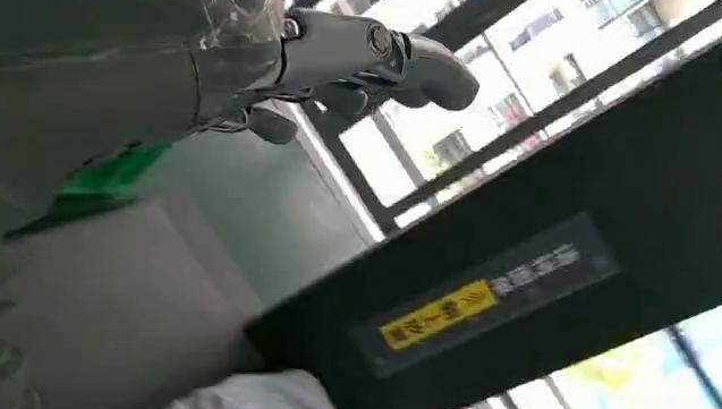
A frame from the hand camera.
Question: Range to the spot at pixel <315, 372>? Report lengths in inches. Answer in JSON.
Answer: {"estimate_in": 16.1}

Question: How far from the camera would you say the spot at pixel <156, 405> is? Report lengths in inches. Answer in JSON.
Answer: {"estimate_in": 12.6}

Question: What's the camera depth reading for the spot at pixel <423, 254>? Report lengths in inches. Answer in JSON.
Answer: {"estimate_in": 14.2}

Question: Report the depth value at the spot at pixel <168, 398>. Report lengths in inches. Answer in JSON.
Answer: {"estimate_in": 12.9}

